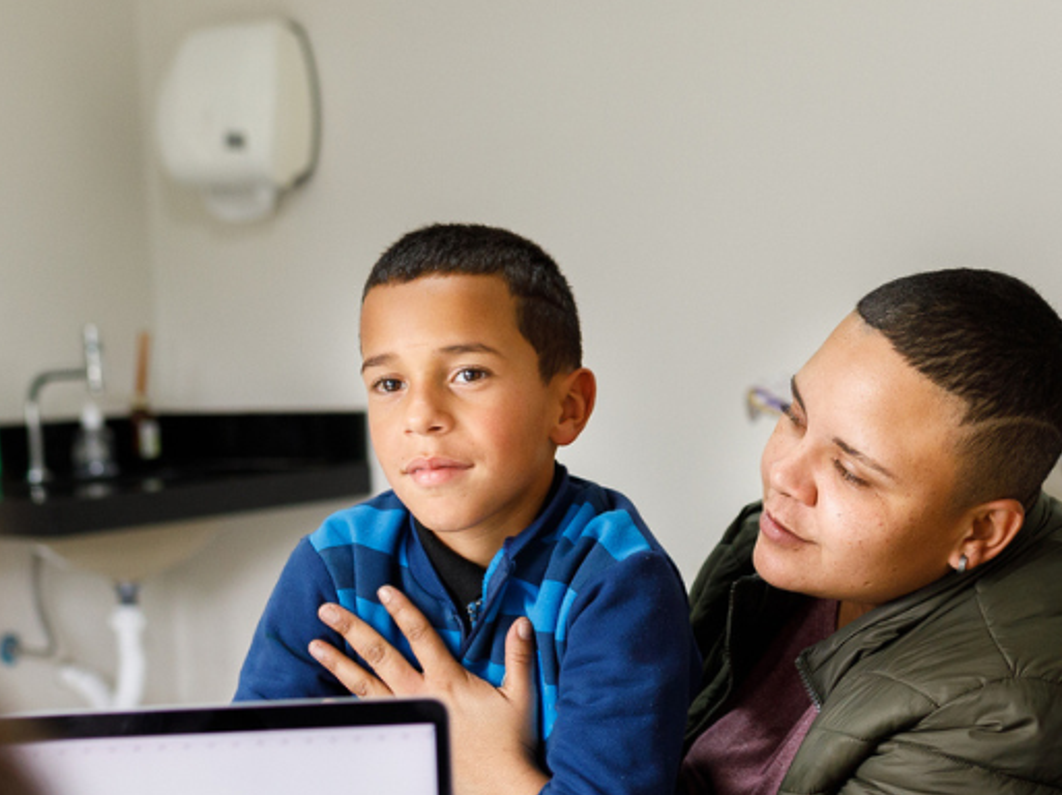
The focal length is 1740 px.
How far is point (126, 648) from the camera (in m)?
3.539
